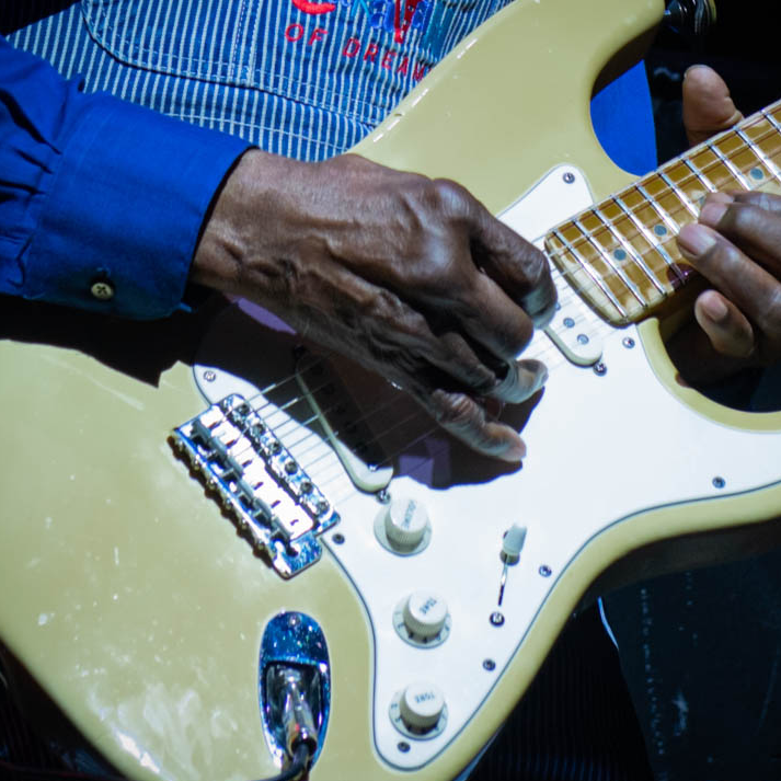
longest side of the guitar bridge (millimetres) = 81
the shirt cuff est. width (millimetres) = 93
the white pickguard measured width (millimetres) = 225
